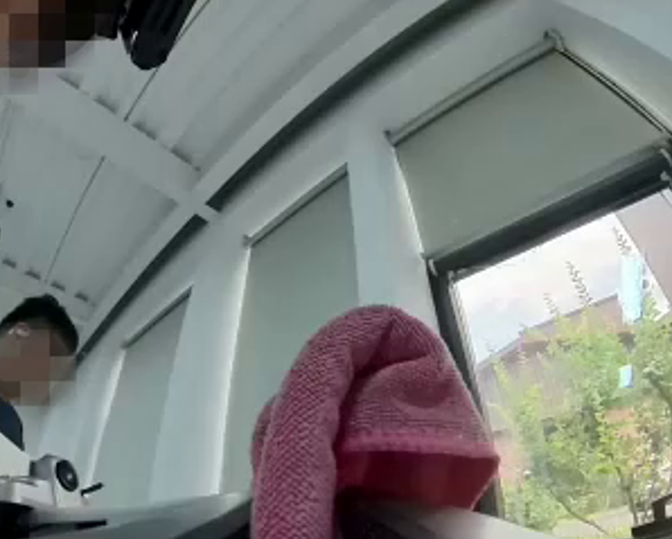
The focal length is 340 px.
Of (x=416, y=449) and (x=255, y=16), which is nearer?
(x=416, y=449)

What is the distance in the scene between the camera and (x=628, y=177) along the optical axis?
721 millimetres

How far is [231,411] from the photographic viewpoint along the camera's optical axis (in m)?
1.212

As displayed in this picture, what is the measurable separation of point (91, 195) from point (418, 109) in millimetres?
1939

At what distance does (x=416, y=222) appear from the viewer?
1086 mm

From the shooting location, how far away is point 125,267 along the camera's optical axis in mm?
2401

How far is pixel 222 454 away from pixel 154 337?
148.2cm

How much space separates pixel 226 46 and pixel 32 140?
1.263 m

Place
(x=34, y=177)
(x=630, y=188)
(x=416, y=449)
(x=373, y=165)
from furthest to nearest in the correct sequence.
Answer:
(x=34, y=177) → (x=373, y=165) → (x=630, y=188) → (x=416, y=449)

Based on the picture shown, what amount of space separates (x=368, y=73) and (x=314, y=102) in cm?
26.8

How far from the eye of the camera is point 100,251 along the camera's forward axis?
226.3 cm

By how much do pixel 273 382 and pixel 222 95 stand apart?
4.428 feet

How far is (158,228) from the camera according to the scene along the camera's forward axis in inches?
75.79

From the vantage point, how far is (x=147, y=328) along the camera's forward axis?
7.832 ft

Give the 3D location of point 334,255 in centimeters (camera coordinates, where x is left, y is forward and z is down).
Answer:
(0.4, 128.6, -5.2)

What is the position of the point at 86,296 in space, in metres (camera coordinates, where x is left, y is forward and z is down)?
(2.245, 2.658, 0.176)

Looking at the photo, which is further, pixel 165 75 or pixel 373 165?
pixel 165 75

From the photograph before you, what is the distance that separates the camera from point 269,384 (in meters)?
1.157

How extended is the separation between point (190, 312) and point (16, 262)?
2.112 metres

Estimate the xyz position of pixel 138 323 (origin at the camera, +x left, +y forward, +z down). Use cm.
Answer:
(149.8, 233.6, 37.4)

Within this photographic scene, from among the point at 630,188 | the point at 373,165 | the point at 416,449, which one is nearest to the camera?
the point at 416,449

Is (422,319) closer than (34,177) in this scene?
Yes

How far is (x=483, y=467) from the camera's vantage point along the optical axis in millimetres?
89
